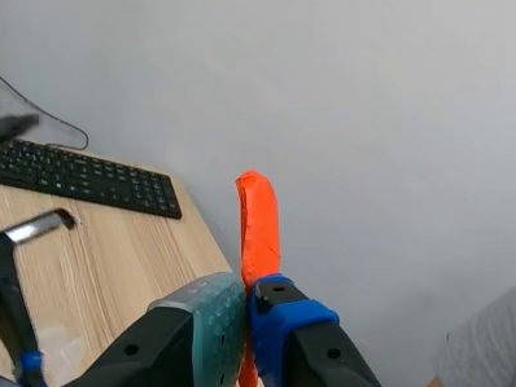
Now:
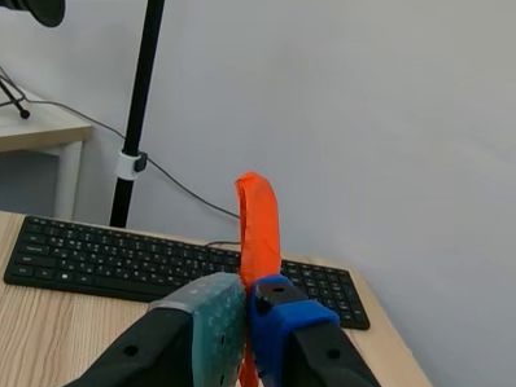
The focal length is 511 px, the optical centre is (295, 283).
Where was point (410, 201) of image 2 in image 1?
[219, 121]
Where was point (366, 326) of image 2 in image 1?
[178, 216]
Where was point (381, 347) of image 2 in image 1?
[190, 232]
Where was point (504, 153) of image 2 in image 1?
[287, 88]
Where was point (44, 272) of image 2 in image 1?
out of view
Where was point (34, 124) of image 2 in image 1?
out of view
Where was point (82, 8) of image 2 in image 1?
out of view
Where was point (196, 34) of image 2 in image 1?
out of view
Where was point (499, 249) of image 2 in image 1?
[284, 163]
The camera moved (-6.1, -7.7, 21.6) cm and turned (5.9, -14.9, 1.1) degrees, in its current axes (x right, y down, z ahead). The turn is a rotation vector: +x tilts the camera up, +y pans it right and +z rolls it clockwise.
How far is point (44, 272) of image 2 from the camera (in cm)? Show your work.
Match in image 1: out of view, so can't triangulate
Estimated depth ≈ 52.1 cm
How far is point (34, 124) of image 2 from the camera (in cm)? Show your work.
Match in image 1: out of view, so can't triangulate
Estimated depth ≈ 83.7 cm
